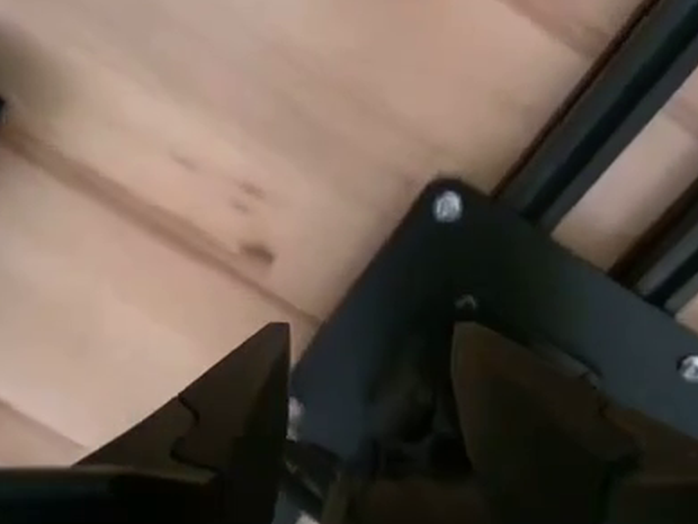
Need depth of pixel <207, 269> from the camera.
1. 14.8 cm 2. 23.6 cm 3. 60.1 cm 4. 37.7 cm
2. 23.6 cm
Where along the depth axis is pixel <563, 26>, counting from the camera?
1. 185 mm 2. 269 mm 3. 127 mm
1. 185 mm
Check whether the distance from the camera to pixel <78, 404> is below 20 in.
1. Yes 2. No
1. Yes
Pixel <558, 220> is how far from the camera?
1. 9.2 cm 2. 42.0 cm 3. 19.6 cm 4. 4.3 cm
3. 19.6 cm
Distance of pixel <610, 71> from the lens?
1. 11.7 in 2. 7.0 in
2. 7.0 in
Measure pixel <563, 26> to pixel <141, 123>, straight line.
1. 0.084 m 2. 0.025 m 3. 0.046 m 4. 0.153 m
4. 0.153 m
